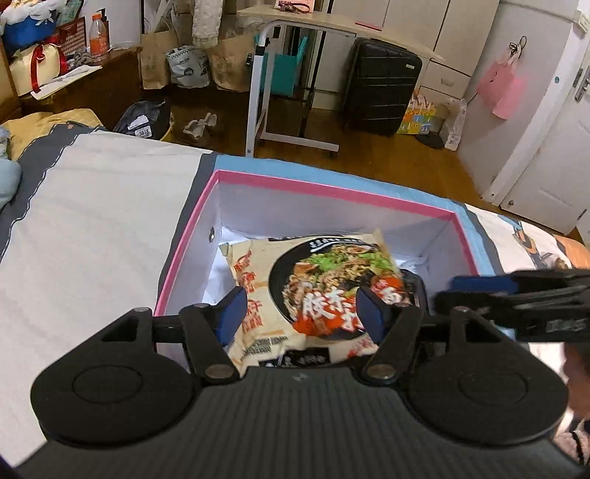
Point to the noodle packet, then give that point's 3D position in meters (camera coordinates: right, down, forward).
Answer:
[313, 284], at (0.013, 0.046, 0.222)

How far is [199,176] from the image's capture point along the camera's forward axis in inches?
16.50

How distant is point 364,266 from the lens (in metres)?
0.242

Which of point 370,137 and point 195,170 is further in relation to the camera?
point 370,137

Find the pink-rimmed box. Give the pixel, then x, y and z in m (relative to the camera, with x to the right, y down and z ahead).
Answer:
[333, 190], at (0.036, -0.040, 0.285)

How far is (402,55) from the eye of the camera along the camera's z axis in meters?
1.104

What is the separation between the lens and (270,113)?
1.382 metres

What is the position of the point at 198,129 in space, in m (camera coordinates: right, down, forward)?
(-0.463, -0.456, 1.162)

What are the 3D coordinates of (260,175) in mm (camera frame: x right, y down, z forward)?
(-39, -54, 277)

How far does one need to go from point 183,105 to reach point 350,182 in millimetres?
1294

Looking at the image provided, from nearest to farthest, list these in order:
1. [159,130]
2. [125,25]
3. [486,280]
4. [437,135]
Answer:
[486,280]
[159,130]
[125,25]
[437,135]

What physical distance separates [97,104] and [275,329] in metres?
0.884

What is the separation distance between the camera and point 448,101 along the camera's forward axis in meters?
1.468

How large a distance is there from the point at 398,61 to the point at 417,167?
57.7cm

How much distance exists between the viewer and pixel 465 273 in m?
0.255

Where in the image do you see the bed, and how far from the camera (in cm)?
[92,221], 32.0 cm

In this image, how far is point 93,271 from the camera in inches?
10.87

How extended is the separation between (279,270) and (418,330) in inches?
6.29

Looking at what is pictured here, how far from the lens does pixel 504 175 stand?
1.148 metres

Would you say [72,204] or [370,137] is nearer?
[72,204]
